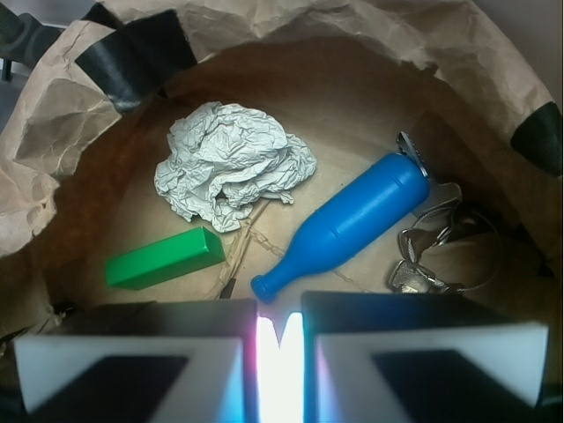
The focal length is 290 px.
i need the depth for the green rectangular block at pixel (164, 259)
A. 95 millimetres
B. 158 millimetres
C. 262 millimetres
B.
The spot at (130, 125): less than 80 millimetres from camera?
A. No
B. Yes
A.
Distance between the green rectangular block at pixel (164, 259) and the spot at (130, 125) please
A. 183 millimetres
B. 89 millimetres
B.
